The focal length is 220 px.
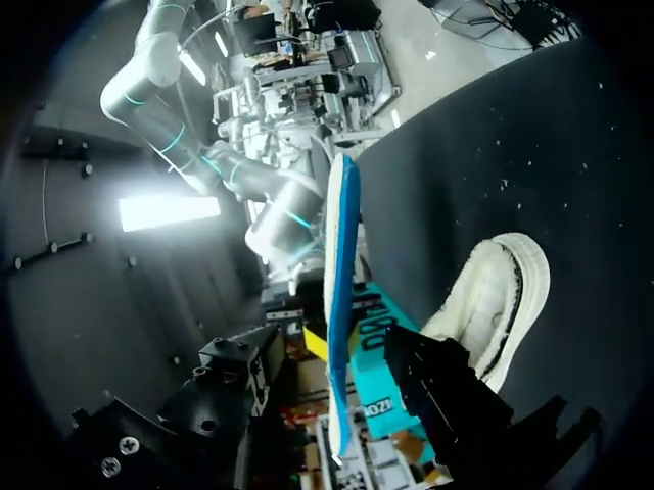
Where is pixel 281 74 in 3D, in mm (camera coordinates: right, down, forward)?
(-464, -1582, 1403)

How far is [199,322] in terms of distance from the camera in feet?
9.749

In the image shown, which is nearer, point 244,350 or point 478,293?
point 244,350

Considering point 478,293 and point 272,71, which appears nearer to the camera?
point 478,293

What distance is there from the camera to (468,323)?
0.219 metres

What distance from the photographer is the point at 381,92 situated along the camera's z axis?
144.4cm

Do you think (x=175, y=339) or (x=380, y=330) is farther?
(x=175, y=339)

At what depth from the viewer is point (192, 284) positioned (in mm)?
2958

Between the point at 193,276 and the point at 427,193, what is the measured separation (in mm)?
3714

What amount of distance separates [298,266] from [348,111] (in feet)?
10.015

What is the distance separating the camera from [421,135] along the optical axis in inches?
9.91

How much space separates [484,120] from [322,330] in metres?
0.242

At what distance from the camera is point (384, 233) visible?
52.2 centimetres

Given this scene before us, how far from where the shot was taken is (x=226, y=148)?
51.5 cm

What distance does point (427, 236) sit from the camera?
1.040 feet

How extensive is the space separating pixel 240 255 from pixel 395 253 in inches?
208.61

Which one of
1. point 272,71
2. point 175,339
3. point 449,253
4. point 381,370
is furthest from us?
point 175,339

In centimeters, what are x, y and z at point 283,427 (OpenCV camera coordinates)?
(-59.3, 209.2, 188.3)

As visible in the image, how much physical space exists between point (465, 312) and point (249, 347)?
224mm

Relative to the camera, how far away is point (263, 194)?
41.5 centimetres

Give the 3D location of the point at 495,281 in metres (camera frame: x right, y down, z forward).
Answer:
(0.159, 0.030, 0.168)

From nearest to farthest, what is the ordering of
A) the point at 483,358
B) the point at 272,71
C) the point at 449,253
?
1. the point at 483,358
2. the point at 449,253
3. the point at 272,71

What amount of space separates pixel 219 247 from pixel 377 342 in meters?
4.483
